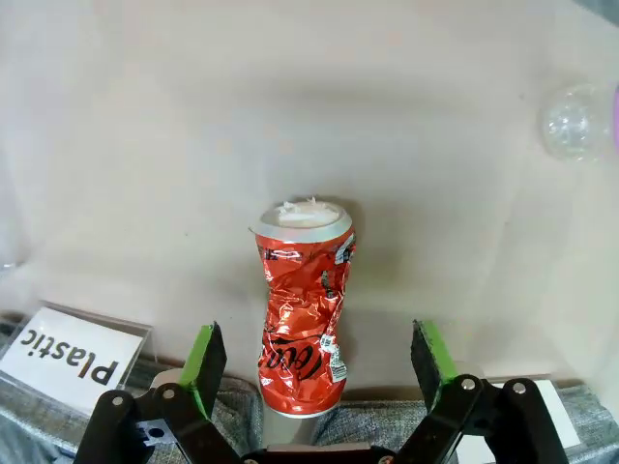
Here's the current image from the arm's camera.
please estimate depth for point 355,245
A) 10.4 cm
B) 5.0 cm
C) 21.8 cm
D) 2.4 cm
C) 21.8 cm
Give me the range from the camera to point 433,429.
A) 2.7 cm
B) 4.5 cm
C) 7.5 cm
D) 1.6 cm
C) 7.5 cm
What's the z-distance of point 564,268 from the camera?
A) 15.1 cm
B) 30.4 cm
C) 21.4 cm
C) 21.4 cm
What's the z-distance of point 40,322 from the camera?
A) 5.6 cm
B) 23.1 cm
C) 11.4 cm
B) 23.1 cm
